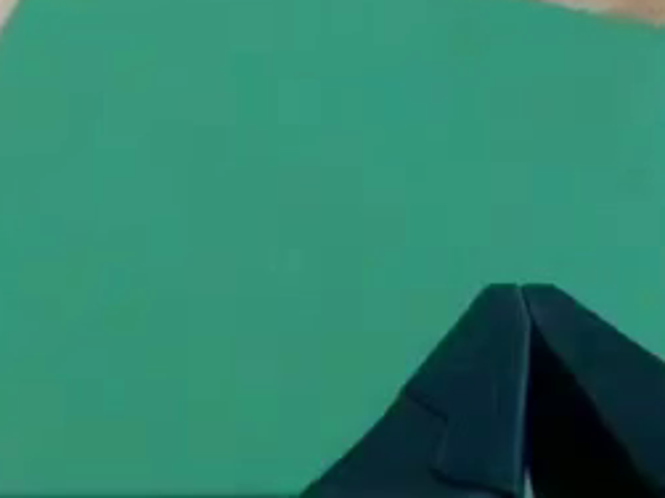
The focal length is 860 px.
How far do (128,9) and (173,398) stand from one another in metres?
0.125

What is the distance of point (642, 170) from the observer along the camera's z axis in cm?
25.1

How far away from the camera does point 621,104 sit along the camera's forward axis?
0.854 feet

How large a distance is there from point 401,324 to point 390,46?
92 millimetres

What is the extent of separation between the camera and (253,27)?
0.892 feet

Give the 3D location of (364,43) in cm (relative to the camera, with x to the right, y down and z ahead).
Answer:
(1.1, -6.5, 27.0)

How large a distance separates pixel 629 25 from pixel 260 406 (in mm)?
170

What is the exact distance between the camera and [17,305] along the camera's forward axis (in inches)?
9.33

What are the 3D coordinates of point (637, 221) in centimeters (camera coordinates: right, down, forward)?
(9.0, -0.8, 24.4)

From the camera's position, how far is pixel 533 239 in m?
0.242

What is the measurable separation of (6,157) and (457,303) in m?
0.133

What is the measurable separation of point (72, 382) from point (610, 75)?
0.181m

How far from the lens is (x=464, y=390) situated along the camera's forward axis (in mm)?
75

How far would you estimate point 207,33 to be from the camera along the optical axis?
0.889ft

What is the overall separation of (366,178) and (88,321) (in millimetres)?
84

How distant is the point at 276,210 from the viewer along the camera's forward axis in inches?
9.73

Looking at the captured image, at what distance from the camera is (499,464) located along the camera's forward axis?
0.207ft

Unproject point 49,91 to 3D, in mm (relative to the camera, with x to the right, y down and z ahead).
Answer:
(-82, -47, 263)
